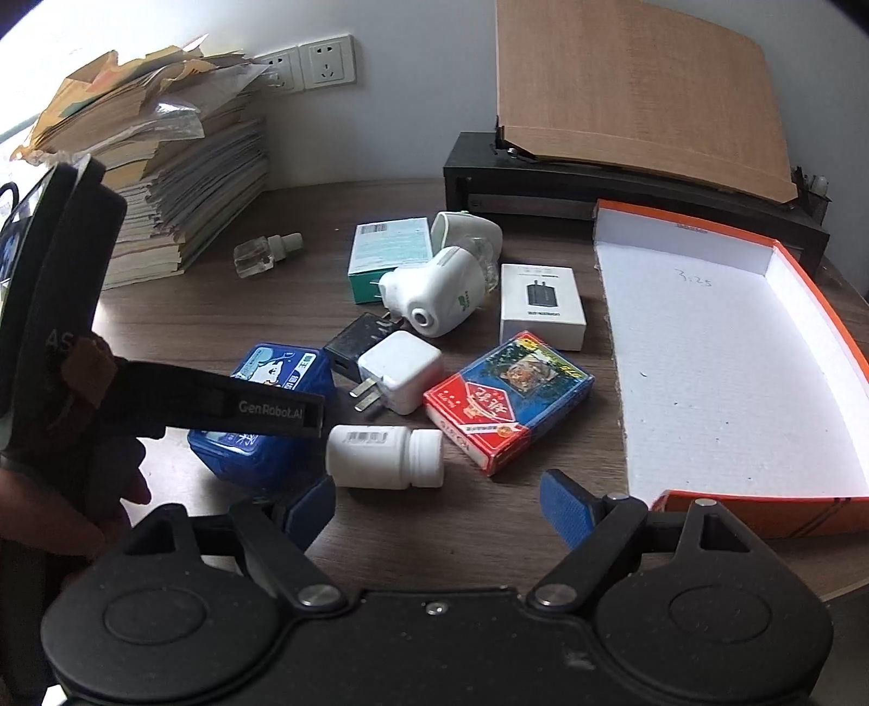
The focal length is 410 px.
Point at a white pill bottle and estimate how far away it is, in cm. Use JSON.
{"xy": [385, 455], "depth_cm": 18.9}
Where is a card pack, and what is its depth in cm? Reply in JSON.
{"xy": [508, 399], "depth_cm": 22.6}
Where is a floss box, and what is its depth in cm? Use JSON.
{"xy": [261, 455], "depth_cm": 18.7}
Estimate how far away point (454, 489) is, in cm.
20.8
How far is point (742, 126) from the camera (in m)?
0.314
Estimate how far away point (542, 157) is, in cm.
35.9
